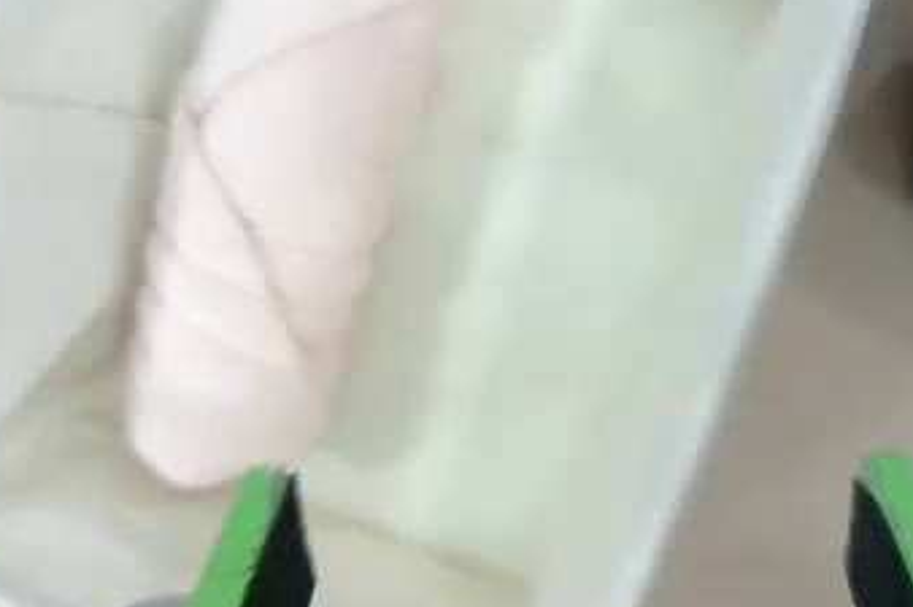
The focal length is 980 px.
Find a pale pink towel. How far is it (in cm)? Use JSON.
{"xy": [293, 125], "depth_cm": 30.0}
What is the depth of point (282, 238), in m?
0.31
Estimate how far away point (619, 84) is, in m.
0.35
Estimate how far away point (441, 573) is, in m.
0.35
